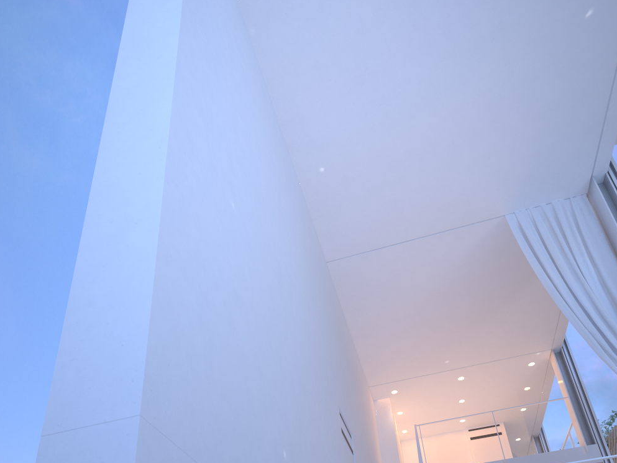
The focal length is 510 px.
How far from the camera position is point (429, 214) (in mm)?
3644

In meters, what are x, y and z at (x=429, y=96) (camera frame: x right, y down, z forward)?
(0.63, -0.65, 3.16)

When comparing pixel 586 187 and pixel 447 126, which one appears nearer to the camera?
pixel 447 126

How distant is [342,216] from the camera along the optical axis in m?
3.61

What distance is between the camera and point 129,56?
1.71 m

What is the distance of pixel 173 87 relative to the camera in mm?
1507

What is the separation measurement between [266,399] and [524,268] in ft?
10.1

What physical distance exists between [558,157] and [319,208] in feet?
4.78

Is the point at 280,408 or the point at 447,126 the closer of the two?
the point at 280,408

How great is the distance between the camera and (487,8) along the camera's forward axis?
293 cm

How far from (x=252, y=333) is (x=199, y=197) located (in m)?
0.40

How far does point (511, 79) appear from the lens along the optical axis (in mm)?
3137

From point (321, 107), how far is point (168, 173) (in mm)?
1978

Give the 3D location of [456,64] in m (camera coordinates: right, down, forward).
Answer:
(0.74, -0.77, 3.07)

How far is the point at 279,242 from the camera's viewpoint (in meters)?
2.34

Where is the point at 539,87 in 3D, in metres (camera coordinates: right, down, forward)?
(1.22, -0.70, 3.17)

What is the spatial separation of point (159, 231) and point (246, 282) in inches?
21.9

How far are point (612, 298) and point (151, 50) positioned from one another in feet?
8.78

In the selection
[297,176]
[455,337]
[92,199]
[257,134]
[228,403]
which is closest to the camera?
[228,403]

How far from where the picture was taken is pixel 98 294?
3.39 ft

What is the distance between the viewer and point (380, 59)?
3.03m

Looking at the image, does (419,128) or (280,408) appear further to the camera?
(419,128)

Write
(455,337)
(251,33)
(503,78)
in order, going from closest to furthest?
(251,33) → (503,78) → (455,337)
